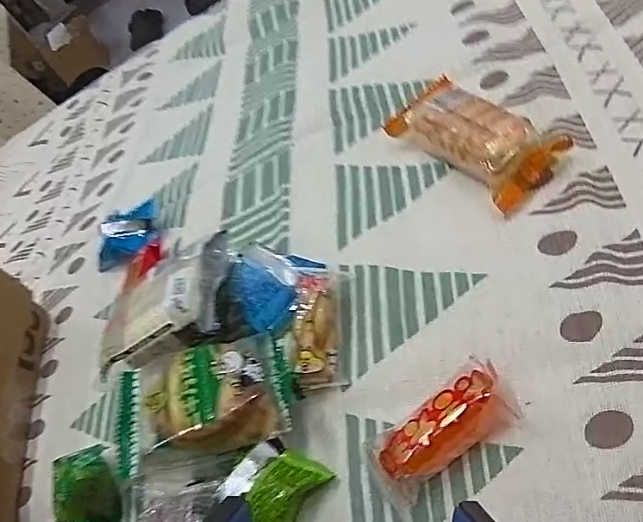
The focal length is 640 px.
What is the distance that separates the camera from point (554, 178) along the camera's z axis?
0.939 ft

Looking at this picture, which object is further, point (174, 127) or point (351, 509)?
point (174, 127)

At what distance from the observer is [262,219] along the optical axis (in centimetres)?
37.4

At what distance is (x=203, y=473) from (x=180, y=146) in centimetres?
29.4

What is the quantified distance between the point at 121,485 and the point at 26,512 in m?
0.08

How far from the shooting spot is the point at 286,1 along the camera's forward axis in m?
0.57

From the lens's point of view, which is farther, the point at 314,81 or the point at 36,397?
the point at 314,81

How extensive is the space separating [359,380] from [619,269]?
0.383ft

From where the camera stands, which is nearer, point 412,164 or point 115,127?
point 412,164

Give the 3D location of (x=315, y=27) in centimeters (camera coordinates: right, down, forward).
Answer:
(-0.7, -19.3, 50.6)

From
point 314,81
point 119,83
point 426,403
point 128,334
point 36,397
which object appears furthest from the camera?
point 119,83

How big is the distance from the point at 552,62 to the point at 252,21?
32.8 cm

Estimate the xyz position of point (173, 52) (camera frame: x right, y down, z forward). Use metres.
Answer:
(-0.152, -0.219, 0.632)

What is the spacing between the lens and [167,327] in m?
0.28

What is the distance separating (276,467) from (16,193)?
550 millimetres

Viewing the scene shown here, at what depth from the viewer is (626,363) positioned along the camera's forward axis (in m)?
0.21

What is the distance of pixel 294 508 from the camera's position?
9.29 inches

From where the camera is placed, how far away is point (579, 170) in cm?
28.2

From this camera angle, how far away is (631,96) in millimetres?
296

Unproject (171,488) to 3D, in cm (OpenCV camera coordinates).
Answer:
(-7.1, 10.4, 27.9)

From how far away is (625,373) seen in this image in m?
0.21

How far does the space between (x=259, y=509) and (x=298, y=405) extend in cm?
5.6

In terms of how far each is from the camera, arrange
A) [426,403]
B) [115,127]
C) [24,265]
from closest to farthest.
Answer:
[426,403], [24,265], [115,127]
